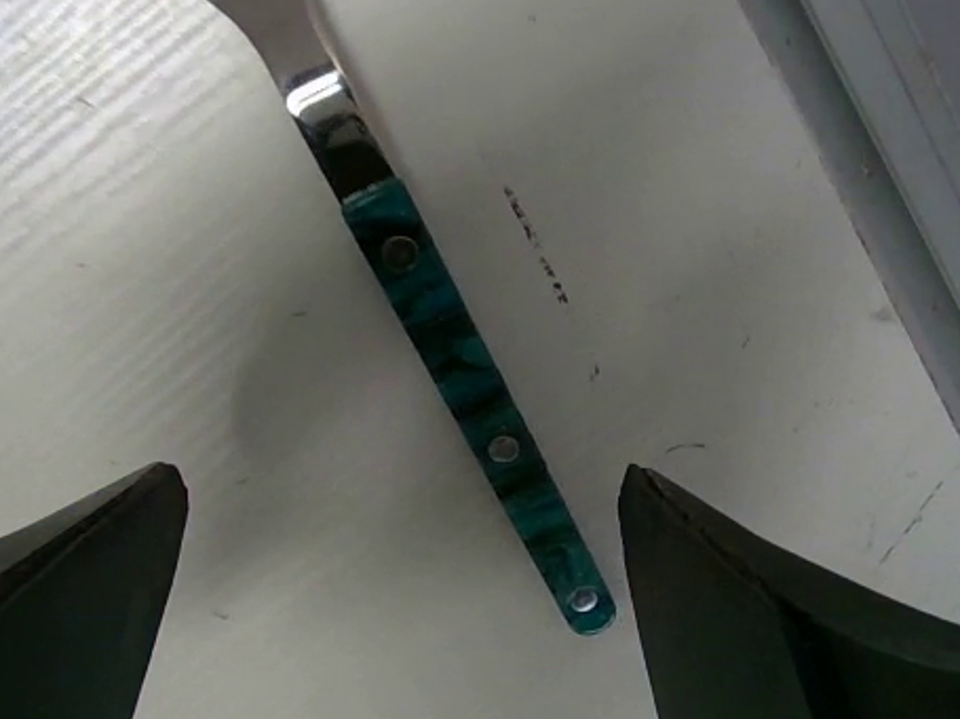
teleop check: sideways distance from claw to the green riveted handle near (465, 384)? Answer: Right 0.5 in.
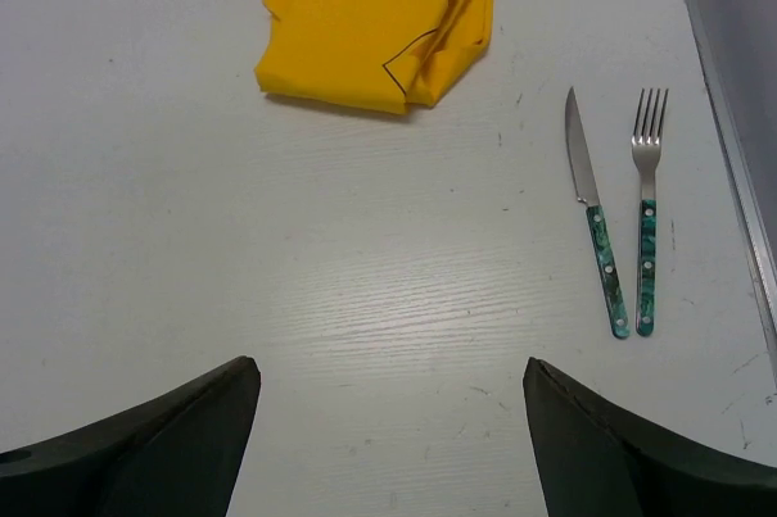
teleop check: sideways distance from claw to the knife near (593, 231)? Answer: Right 6.4 in.
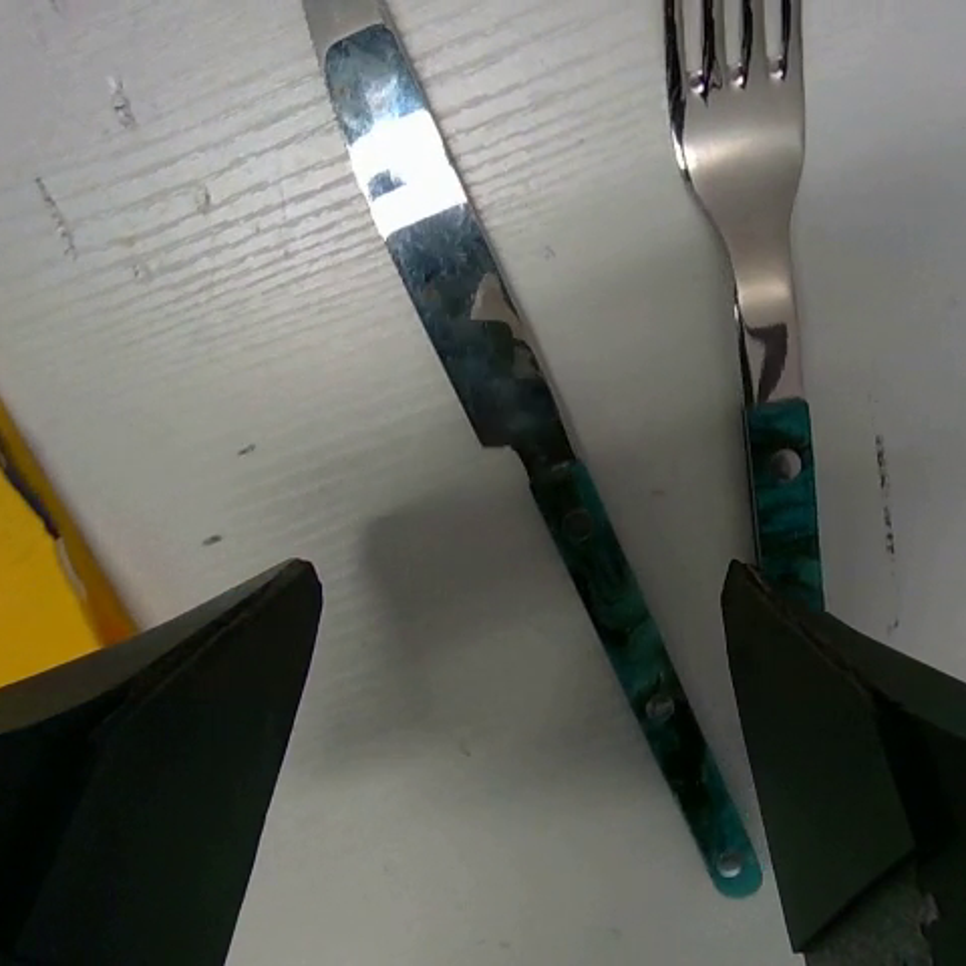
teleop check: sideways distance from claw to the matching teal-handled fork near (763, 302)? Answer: Right 1.8 in.
